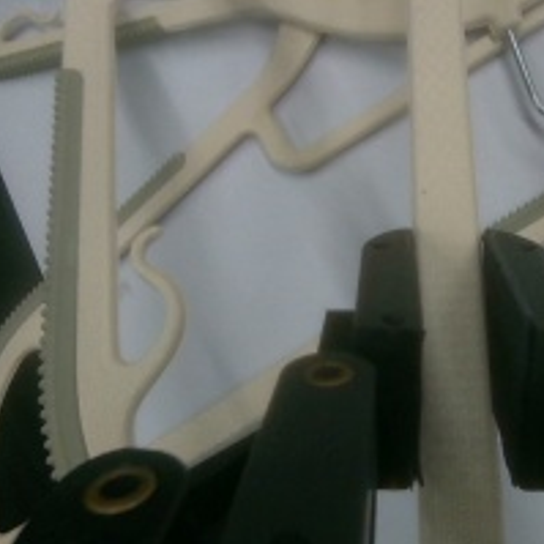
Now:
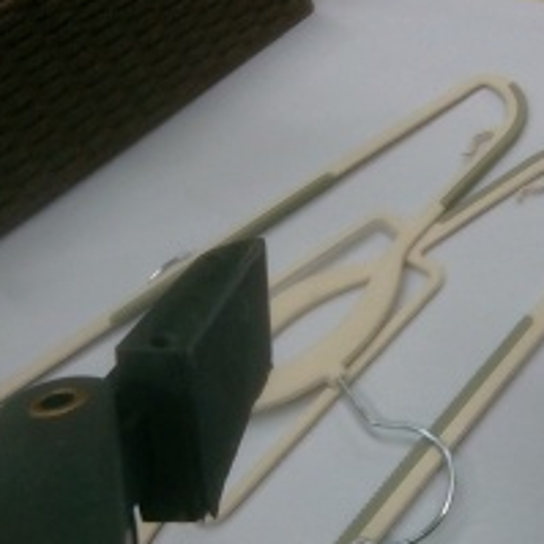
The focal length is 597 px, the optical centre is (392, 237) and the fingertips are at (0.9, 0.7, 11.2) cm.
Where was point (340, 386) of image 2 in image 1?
[505, 40]
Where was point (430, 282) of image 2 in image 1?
out of view
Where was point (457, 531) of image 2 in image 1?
out of view
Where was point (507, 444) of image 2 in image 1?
out of view
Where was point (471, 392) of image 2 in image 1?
out of view
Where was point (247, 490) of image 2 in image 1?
[343, 145]
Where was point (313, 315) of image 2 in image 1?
out of view
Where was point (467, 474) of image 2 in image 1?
out of view
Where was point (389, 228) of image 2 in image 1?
out of view
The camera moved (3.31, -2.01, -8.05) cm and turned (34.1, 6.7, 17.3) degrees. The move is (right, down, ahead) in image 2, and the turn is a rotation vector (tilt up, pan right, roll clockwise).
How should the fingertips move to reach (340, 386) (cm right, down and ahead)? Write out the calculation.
Match in image 1: (505, 40)
Lens distortion: small
With the camera's turn undone = (505, 40) rotated by (-34.1, -6.7, -17.3) degrees = (424, 388)
Disparity in x = 424 − 340 = 84 px
Pixels from centre = 424 − 392 = 32 px
Depth = (focal length × move right − pixels from centre × move ahead) / disparity = (597 × 3.31 − 32 × (-8.05)) / 84 = (1976.07 − (-257.6)) / 84 = 2233.67 / 84 = 26.6 cm
Right of the camera = (x − centre x) × depth / focal length = (340 − 392) × 26.6 / 597 = -2.3 cm
Down from the camera = (y − centre y) × depth / focal length = (386 − 237) × 26.6 / 597 = 6.6 cm
From the fingertips = (right, down, depth) − fingertips = (-2.3, 6.6, 26.6) − (0.9, 0.7, 11.2) = (-3.2, 5.9, 15.4) cm
Between the fingers? no
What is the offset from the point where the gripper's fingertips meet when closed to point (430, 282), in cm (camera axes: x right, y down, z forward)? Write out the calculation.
Match in image 1: out of view, so can't triangulate
Depth by eye ≈ 29.3 cm
Right of the camera = (x − centre x) × depth / focal length = (430 − 392) × 29.3 / 597 = 1.9 cm
Down from the camera = (y − centre y) × depth / focal length = (282 − 237) × 29.3 / 597 = 2.2 cm
From the fingertips = (right, down, depth) − fingertips = (1.9, 2.2, 29.3) − (0.9, 0.7, 11.2) = (1.0, 1.5, 18.1) cm
Between the fingers? no
